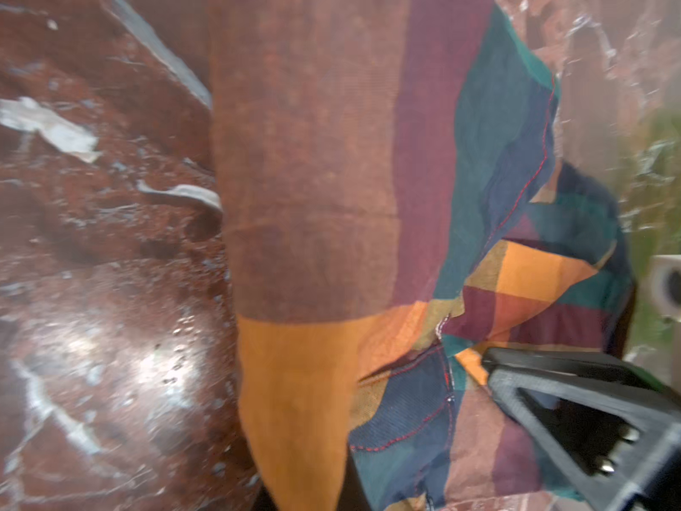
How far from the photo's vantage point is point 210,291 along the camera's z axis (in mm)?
143

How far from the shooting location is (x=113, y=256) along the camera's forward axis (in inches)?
4.77

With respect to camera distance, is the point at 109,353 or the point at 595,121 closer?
the point at 109,353

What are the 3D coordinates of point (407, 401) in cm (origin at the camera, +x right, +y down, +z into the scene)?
(3.3, 6.8, 14.6)

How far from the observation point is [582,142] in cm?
28.5

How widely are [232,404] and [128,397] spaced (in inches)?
2.03

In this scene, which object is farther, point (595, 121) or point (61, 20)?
point (595, 121)

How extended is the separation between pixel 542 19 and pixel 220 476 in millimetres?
331

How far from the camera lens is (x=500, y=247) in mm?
210

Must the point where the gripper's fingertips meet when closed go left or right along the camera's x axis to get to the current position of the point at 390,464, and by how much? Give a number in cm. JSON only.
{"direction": "right", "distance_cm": 3.6}

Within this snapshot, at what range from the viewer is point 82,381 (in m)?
0.121

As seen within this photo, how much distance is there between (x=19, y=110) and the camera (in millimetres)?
100

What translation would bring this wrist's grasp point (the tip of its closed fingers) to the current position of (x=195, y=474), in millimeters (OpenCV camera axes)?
(-24, -5, -32)

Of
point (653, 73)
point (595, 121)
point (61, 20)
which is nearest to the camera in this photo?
point (61, 20)

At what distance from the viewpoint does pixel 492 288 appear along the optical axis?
213mm

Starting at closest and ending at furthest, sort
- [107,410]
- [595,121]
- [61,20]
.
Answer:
[61,20]
[107,410]
[595,121]

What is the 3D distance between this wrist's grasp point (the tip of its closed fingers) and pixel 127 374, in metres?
0.101

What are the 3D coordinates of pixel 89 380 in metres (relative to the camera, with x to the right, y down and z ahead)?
(-0.116, 0.054, 0.123)

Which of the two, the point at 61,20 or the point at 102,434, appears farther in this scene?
the point at 102,434

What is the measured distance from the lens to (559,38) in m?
0.248

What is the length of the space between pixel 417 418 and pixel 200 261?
0.135m

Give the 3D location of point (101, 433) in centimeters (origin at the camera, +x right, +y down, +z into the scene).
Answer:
(-11.5, 8.0, 12.8)

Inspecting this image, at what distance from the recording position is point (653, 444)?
0.159m

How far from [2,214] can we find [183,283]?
2.79 inches

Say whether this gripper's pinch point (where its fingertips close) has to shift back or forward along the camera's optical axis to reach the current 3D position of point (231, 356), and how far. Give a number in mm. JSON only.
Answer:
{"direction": "forward", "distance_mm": 59}

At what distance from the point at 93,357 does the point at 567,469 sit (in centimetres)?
25.9
